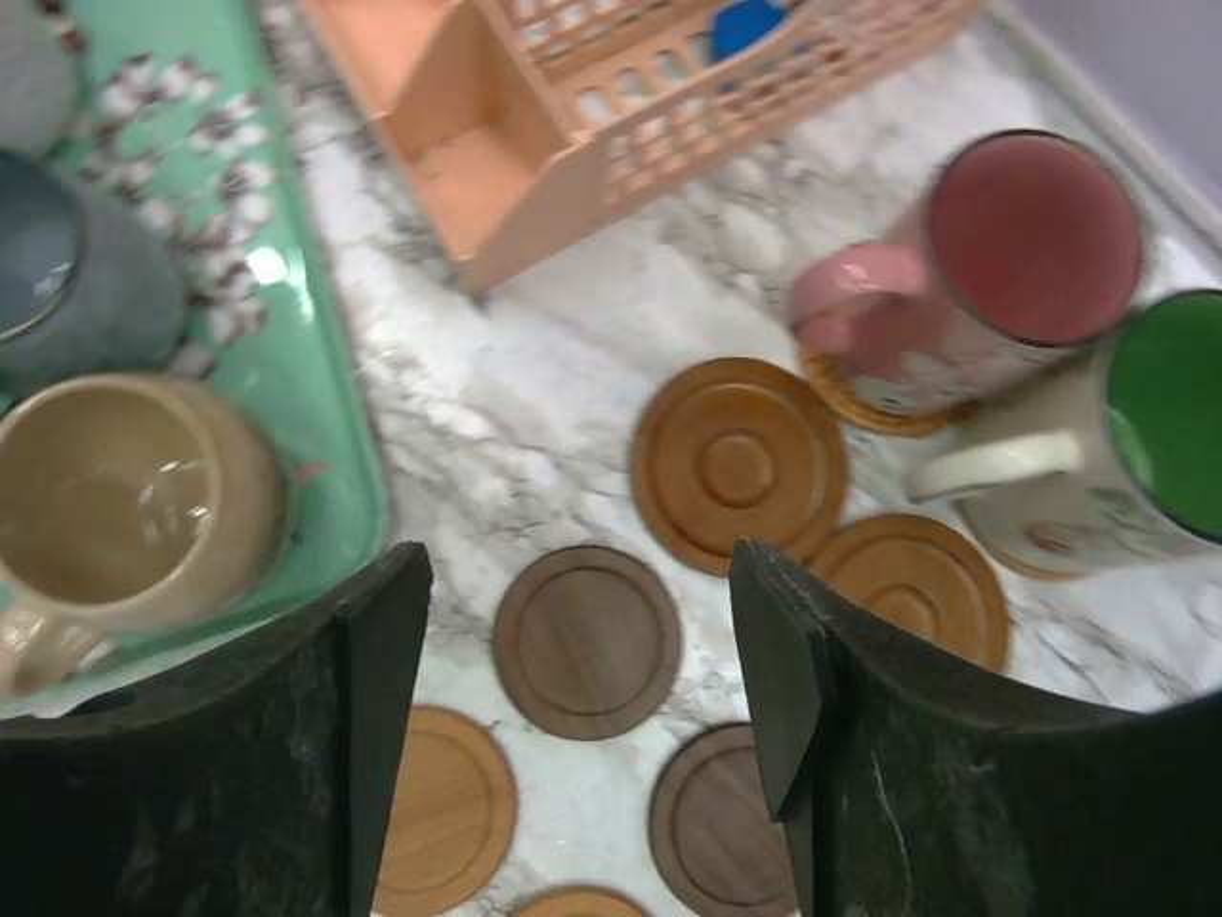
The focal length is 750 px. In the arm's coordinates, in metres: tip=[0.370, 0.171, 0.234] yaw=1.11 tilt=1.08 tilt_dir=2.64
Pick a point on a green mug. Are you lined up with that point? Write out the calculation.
Green mug: pixel (1083, 472)
Where the gripper would land if lowered vertically: (558, 589)
Offset right in the picture ≈ 0.198 m
Offset up in the picture ≈ 0.039 m
Picture right, in the arm's axes = (cos(yaw), sin(yaw)) = (cos(1.11), sin(1.11)) = (0.445, 0.896)
Picture up, in the arm's axes = (-sin(yaw), cos(yaw)) = (-0.896, 0.445)
Move = offset right * picture right + offset up * picture up = 0.198 * (0.445, 0.896) + 0.039 * (-0.896, 0.445) = (0.053, 0.195) m
New position = tip + move = (0.370, 0.171) + (0.053, 0.195) = (0.423, 0.366) m
Distance to move = sqrt(0.053^2 + 0.195^2) = 0.202 m
Lined up (within 0.02 m)? 0.202 >= 0.02, so no
